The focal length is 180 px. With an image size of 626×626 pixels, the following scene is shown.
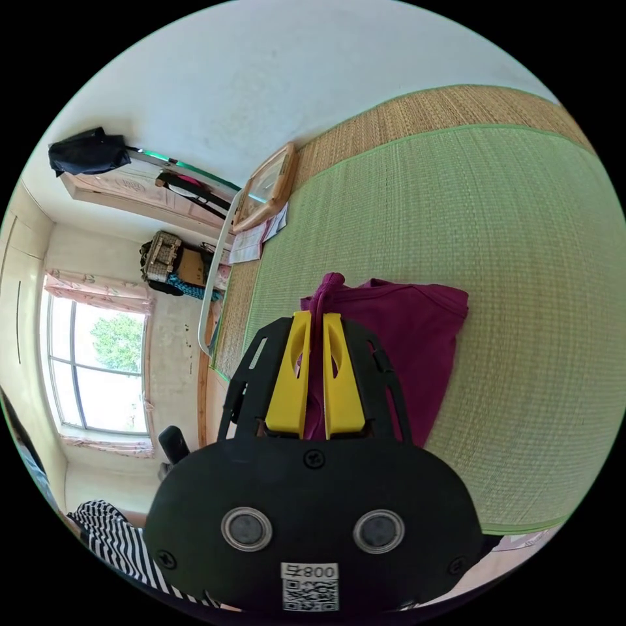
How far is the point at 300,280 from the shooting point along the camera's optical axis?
44.2 centimetres

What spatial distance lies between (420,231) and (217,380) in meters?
2.656

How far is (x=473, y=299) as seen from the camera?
0.190m

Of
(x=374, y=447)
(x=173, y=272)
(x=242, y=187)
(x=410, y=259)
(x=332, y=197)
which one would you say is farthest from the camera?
(x=173, y=272)

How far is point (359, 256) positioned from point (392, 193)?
0.151 meters

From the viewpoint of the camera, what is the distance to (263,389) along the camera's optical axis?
0.070 metres

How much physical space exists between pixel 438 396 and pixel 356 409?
0.676 ft

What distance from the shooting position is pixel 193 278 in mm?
1796

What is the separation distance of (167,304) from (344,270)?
8.935 ft

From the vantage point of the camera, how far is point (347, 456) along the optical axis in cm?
4.5

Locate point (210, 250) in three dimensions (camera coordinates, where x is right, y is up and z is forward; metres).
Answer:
(-1.197, 0.800, 1.797)

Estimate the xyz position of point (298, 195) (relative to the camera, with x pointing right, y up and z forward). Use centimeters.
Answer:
(-5.4, 40.2, 51.2)

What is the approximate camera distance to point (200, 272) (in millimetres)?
1851

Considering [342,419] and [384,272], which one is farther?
[384,272]

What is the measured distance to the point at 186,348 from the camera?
2311 millimetres

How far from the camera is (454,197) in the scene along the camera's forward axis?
208 millimetres

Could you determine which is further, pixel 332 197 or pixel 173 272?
pixel 173 272

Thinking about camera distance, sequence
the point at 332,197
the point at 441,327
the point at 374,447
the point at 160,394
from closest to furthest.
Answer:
the point at 374,447 → the point at 441,327 → the point at 332,197 → the point at 160,394

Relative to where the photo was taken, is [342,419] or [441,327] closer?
[342,419]

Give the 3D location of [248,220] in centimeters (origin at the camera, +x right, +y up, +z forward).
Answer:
(-26.0, 38.8, 62.0)

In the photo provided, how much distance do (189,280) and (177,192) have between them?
4.124 feet

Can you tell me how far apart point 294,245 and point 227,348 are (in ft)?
1.597

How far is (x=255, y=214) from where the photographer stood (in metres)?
0.584
